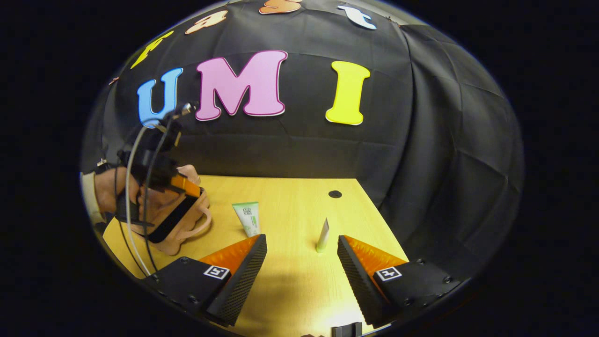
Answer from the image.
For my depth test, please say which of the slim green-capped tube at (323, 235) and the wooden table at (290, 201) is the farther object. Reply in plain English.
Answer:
Looking at the slim green-capped tube at (323, 235) and the wooden table at (290, 201), the one further back is the wooden table.
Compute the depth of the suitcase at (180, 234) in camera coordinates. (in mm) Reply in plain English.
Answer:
The distance between the lens and the suitcase at (180, 234) is 261 millimeters.
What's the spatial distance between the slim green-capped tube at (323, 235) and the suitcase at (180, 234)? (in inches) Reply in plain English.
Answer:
The straight-line distance between the slim green-capped tube at (323, 235) and the suitcase at (180, 234) is 14 inches.
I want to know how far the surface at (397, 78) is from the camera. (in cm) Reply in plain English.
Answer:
From the lens, the surface at (397, 78) is about 45 centimeters away.
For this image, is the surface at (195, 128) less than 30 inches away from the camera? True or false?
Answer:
true
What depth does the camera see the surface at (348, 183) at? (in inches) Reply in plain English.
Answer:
From the lens, the surface at (348, 183) is about 26 inches away.
